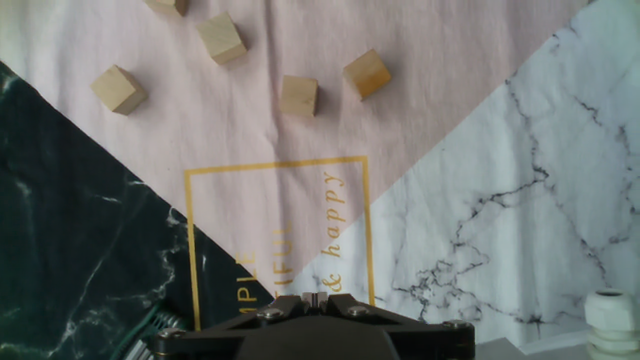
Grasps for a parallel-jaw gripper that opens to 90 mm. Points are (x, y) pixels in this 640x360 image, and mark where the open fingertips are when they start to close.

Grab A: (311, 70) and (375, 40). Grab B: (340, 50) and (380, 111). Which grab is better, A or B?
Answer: B

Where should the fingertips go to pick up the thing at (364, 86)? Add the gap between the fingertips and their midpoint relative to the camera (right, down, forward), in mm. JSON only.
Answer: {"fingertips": [[341, 93], [390, 62]], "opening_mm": 53, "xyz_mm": [39, -90, 414]}

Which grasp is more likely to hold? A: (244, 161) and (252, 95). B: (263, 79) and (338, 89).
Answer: B

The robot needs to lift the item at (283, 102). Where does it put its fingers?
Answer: [[270, 93], [327, 102]]

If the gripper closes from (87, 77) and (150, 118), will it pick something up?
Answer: Yes

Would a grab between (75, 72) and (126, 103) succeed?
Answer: No

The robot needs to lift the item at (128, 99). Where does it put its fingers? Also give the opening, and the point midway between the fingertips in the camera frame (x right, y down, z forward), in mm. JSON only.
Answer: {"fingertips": [[101, 110], [146, 73]], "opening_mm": 52, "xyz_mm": [-180, -76, 412]}

